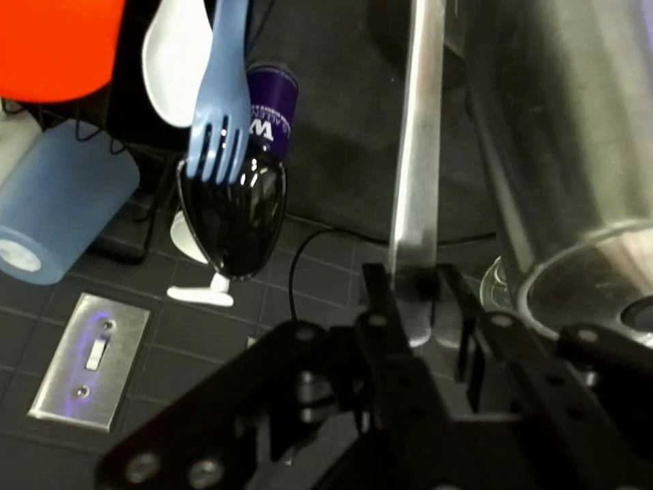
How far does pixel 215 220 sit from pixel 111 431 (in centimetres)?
27.9

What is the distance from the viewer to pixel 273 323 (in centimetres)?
52.8

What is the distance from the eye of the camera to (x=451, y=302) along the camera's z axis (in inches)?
5.91

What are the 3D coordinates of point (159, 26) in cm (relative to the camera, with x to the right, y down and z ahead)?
(-7.2, -9.4, 21.5)

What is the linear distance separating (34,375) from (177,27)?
0.34m

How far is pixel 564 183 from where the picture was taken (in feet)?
0.65

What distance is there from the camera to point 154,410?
1.456 feet

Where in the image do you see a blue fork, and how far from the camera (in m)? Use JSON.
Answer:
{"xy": [220, 102], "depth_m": 0.225}

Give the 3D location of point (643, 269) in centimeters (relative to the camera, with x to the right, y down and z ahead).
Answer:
(11.4, 0.9, 18.1)

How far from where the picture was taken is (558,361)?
0.343 ft

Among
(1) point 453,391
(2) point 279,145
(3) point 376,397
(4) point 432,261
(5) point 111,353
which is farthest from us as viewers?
(1) point 453,391

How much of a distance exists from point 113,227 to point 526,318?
41.0 cm

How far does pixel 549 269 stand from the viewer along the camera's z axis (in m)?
0.20

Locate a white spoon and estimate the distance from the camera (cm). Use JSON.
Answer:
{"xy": [175, 62], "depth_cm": 22.1}

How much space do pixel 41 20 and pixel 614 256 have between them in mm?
347

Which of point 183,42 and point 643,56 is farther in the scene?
point 183,42

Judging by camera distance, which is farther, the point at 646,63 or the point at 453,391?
the point at 453,391

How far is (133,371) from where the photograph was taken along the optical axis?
0.45 m

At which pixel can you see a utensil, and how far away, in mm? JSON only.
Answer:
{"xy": [420, 150], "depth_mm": 164}

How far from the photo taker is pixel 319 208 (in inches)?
22.65
